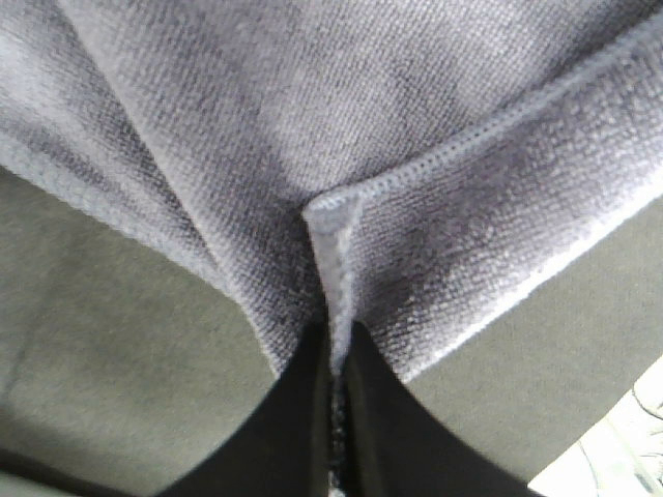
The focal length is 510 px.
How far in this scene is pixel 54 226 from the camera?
0.160m

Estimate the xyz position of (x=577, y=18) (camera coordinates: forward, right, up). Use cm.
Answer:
(13.9, 6.7, 5.6)

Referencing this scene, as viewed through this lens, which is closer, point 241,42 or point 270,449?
point 270,449

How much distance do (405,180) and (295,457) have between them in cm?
9.1

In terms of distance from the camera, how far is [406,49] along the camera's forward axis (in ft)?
0.450

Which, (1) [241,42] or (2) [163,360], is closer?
(1) [241,42]

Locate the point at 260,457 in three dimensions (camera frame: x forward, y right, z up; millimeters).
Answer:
(68, -9, -30)

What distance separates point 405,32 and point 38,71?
9.3 centimetres

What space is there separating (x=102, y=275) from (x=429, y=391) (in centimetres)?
14.4

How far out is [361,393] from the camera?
0.279 feet

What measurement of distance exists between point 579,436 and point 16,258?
265 mm

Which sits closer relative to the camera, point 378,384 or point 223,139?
point 378,384

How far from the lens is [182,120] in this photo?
0.422 ft

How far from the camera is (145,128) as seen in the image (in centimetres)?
12.9

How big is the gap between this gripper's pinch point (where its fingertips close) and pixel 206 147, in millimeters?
61

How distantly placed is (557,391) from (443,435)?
0.195 metres

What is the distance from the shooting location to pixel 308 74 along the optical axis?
136mm

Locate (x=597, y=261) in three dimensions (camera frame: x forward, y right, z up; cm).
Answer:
(19.8, 10.3, -1.4)

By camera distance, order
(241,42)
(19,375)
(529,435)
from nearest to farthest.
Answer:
1. (241,42)
2. (19,375)
3. (529,435)

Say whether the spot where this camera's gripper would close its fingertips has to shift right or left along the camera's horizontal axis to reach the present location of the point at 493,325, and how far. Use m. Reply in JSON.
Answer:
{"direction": "right", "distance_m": 0.067}

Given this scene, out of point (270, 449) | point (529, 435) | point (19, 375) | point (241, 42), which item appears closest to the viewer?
point (270, 449)

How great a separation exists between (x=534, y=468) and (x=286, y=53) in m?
0.253

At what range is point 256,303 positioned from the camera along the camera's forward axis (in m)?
0.138

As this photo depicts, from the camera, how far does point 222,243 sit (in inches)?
5.35

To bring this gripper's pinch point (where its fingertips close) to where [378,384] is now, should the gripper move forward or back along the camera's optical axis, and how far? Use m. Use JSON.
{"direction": "back", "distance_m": 0.033}

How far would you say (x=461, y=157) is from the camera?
0.472ft

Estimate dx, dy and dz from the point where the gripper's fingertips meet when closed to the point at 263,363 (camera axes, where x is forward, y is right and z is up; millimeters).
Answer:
(84, -26, -23)
